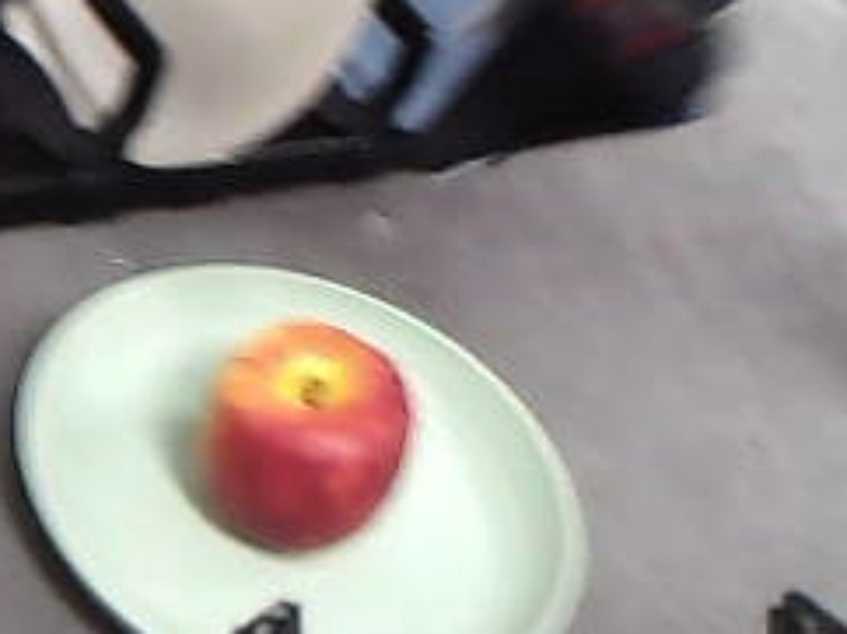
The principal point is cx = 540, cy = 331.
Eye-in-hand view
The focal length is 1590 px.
Where is the apple located with respect to the camera? Answer as x, y, z in m, with axes x right, y down, z forward. -> [-0.074, 0.030, 0.509]
